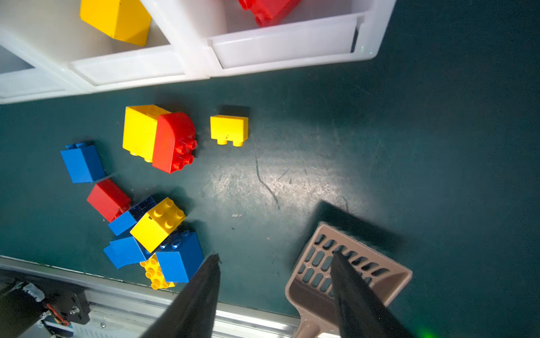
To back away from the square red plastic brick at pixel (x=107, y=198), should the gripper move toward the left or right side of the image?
right
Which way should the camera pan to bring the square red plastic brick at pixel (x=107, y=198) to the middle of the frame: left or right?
left
